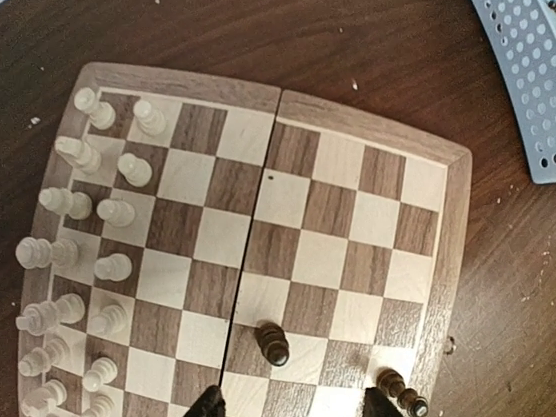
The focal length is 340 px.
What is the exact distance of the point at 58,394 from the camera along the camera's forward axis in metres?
0.160

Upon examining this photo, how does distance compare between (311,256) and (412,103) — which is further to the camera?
(412,103)

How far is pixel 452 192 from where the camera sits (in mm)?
209

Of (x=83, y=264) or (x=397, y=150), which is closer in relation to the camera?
(x=83, y=264)

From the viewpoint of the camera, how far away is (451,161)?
0.212m

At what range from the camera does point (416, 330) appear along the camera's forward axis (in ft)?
0.639

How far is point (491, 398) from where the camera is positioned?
0.711ft

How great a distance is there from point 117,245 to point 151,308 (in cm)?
4.3

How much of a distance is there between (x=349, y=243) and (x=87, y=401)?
198mm

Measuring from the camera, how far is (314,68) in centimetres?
23.8

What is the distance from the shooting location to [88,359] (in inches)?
6.85

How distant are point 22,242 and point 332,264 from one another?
0.173m

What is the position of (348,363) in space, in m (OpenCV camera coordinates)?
(0.043, 0.095, 0.188)

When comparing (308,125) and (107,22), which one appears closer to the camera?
(308,125)

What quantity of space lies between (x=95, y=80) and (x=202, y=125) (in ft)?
0.287

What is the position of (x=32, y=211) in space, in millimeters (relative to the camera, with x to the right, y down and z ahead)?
(-183, -1, 206)

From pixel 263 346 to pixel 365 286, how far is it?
73mm

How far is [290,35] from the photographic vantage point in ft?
0.790

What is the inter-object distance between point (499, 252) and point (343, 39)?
0.705 feet

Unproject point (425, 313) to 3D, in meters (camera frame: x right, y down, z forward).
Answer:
(0.096, 0.068, 0.197)

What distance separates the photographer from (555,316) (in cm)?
23.2
